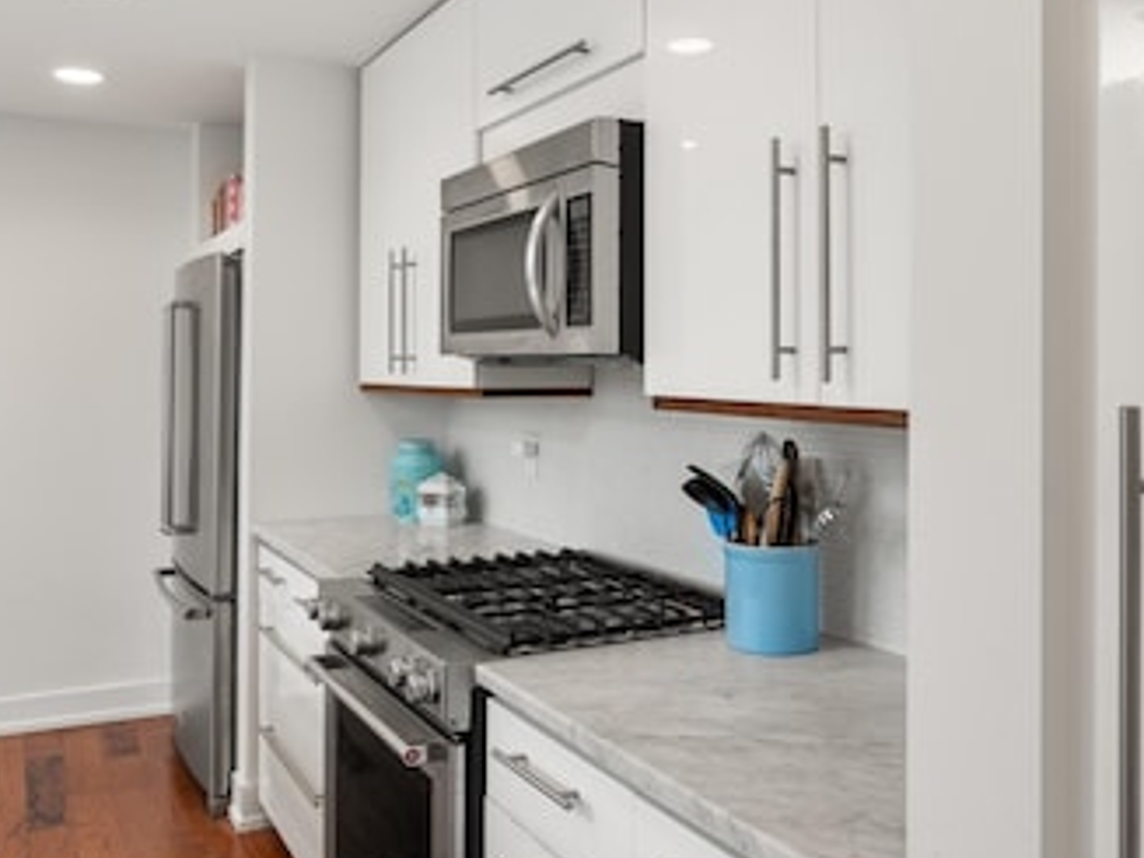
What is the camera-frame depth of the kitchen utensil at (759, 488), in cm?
219.7
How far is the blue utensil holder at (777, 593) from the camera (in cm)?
191.6
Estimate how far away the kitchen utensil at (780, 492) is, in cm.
196.8
